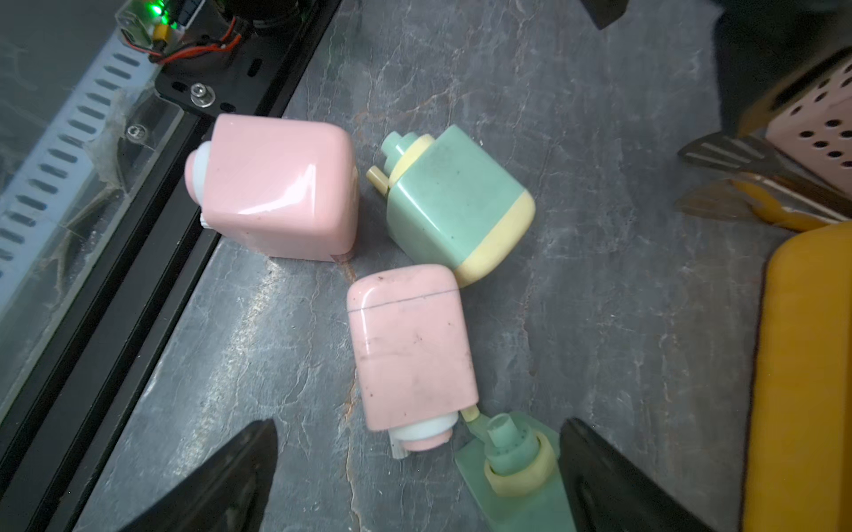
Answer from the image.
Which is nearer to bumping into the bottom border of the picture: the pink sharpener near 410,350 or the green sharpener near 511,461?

the green sharpener

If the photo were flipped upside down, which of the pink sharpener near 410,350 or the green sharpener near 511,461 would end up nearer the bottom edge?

the pink sharpener

